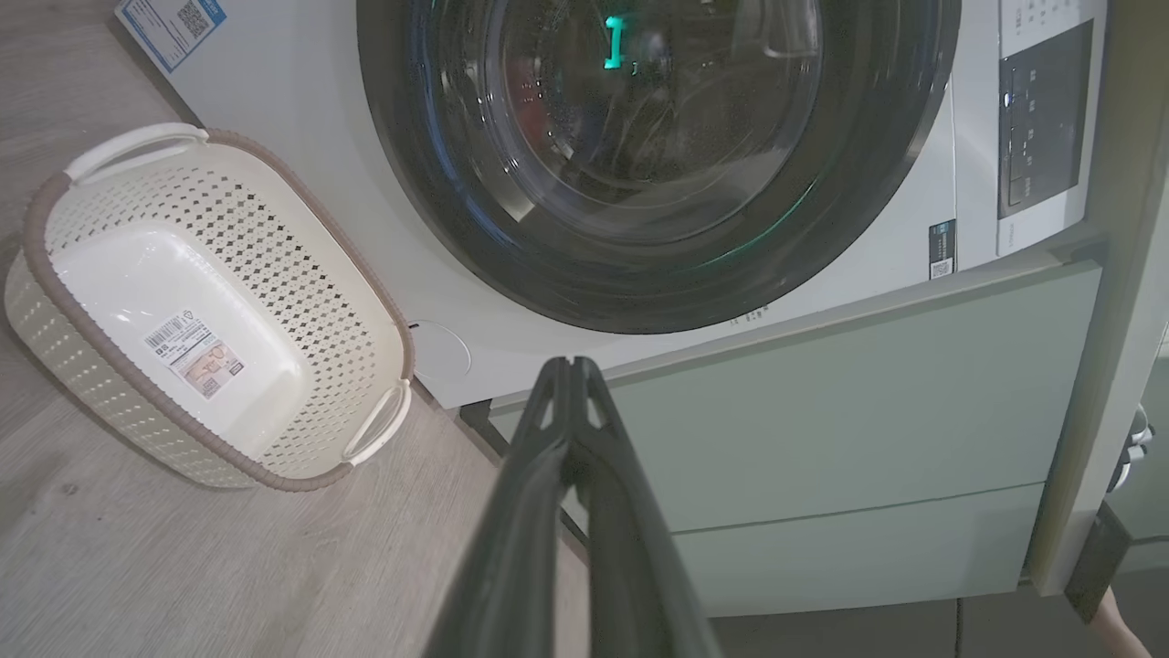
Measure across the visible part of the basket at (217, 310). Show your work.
Actual size ~ 24.9 cm
Opposite edges: (99, 416), (326, 213)
Size in the image = sqrt((326 - 99)**2 + (416 - 213)**2) = 305 px
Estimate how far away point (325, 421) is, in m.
0.48
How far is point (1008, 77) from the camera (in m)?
0.36
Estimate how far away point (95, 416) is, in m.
0.36
